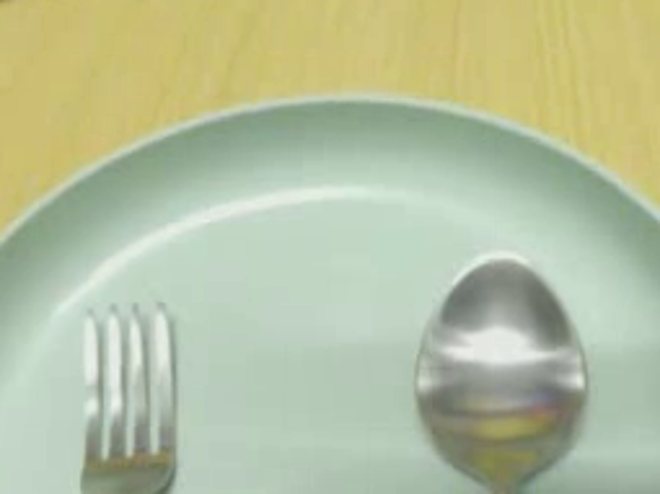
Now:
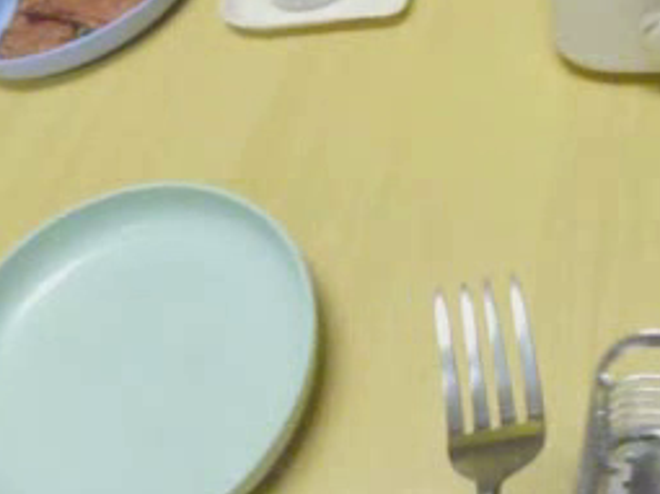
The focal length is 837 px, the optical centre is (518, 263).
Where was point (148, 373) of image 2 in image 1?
[389, 440]
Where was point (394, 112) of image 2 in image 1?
[630, 9]
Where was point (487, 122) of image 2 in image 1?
out of view
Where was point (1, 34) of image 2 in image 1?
out of view
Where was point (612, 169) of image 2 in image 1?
out of view
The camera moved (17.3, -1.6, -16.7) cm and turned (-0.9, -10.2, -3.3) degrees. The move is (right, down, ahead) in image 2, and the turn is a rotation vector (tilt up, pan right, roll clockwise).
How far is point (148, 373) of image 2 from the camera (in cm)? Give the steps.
In image 1: (389, 440)
Lens distortion: too large to triangulate
Depth by eye ≈ 35.8 cm
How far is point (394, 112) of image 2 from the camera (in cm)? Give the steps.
In image 1: (630, 9)
Lens distortion: too large to triangulate
Depth by eye ≈ 45.8 cm
